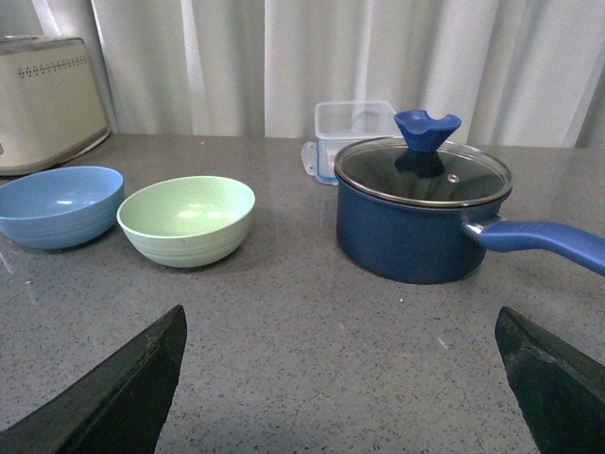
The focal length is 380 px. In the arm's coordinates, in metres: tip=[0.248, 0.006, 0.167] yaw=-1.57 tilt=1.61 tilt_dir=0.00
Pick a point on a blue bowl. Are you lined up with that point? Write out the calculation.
Blue bowl: pixel (72, 212)
Going straight down, the gripper lands: below the picture
Offset right in the picture ≈ -0.234 m
Offset up in the picture ≈ 0.249 m
Picture right, in the arm's axes = (cos(yaw), sin(yaw)) = (cos(-1.57), sin(-1.57)) = (0.001, -1.000)
Picture up, in the arm's axes = (-sin(yaw), cos(yaw)) = (1.000, 0.001)
Move = offset right × picture right + offset up × picture up = -0.234 × (0.001, -1.000) + 0.249 × (1.000, 0.001) = (0.249, 0.234) m
Target = tip + move = (0.248, 0.006) + (0.249, 0.234) = (0.497, 0.240) m
Length of the move = √(0.249² + 0.234²) = 0.342 m
Lined up (within 0.02 m)? 0.342 ≥ 0.02, so no
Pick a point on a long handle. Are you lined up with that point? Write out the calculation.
Long handle: pixel (498, 235)
Going straight down, the gripper lands: below the picture
Offset right in the picture ≈ 0.138 m
Offset up in the picture ≈ 0.173 m
Picture right, in the arm's axes = (cos(yaw), sin(yaw)) = (cos(-1.57), sin(-1.57)) = (0.001, -1.000)
Picture up, in the arm's axes = (-sin(yaw), cos(yaw)) = (1.000, 0.001)
Move = offset right × picture right + offset up × picture up = 0.138 × (0.001, -1.000) + 0.173 × (1.000, 0.001) = (0.173, -0.138) m
Target = tip + move = (0.248, 0.006) + (0.173, -0.138) = (0.421, -0.132) m
Length of the move = √(0.173² + (-0.138)²) = 0.221 m
Lined up (within 0.02 m)? 0.221 ≥ 0.02, so no
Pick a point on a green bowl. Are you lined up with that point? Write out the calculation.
Green bowl: pixel (185, 222)
Going straight down, the gripper lands: below the picture
Offset right in the picture ≈ -0.147 m
Offset up in the picture ≈ 0.307 m
Picture right, in the arm's axes = (cos(yaw), sin(yaw)) = (cos(-1.57), sin(-1.57)) = (0.001, -1.000)
Picture up, in the arm's axes = (-sin(yaw), cos(yaw)) = (1.000, 0.001)
Move = offset right × picture right + offset up × picture up = -0.147 × (0.001, -1.000) + 0.307 × (1.000, 0.001) = (0.307, 0.147) m
Target = tip + move = (0.248, 0.006) + (0.307, 0.147) = (0.555, 0.153) m
Length of the move = √(0.307² + 0.147²) = 0.340 m
Lined up (within 0.02 m)? 0.340 ≥ 0.02, so no
